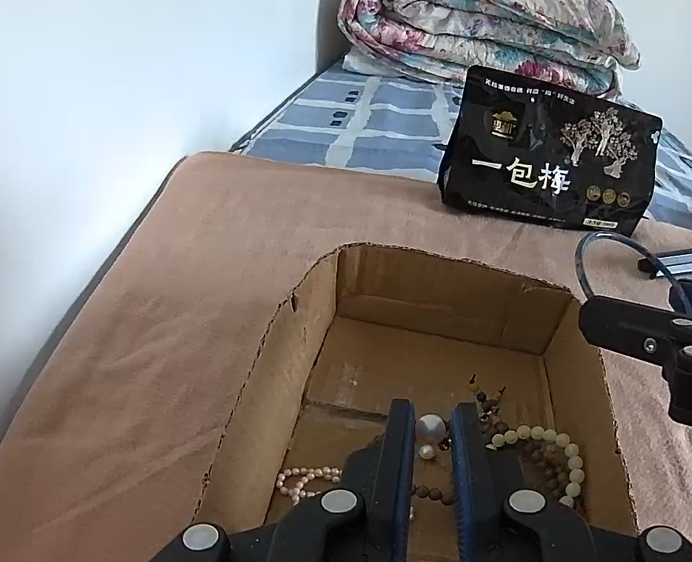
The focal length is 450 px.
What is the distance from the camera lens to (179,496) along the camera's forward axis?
0.684 feet

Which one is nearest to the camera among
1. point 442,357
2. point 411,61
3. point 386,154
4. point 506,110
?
point 442,357

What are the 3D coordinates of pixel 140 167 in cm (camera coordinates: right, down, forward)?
(-21.0, -11.3, 40.8)

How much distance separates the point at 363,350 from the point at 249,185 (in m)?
0.249

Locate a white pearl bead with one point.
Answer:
(430, 426)

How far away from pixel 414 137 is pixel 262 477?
22.90 inches

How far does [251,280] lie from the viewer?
35.3 cm

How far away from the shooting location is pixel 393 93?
34.56 inches

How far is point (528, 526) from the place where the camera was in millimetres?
65

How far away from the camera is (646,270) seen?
0.395m

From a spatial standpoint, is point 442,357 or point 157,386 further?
point 442,357

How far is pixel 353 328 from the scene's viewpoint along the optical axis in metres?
0.310

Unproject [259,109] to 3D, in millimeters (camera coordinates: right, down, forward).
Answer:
(-154, -287, 710)

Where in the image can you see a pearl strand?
(301, 482)

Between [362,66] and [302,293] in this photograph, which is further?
[362,66]

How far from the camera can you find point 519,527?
0.066 m

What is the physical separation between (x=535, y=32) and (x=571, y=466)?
1.023 m

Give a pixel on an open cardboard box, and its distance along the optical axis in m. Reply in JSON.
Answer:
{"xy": [276, 395], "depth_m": 0.228}

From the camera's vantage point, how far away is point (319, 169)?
50.2 centimetres

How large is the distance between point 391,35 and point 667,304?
84.8 cm
